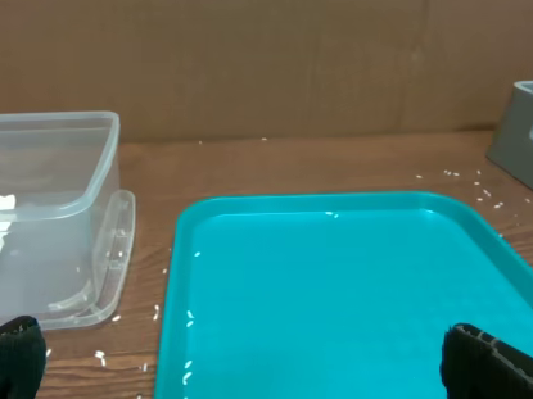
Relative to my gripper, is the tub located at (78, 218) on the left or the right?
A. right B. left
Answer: B.
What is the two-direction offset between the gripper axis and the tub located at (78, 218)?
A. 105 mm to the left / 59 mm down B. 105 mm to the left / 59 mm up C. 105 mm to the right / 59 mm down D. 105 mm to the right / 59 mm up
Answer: A.
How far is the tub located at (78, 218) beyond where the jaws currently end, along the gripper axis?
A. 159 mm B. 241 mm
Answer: A.
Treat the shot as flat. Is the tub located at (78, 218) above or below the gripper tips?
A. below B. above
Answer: B.
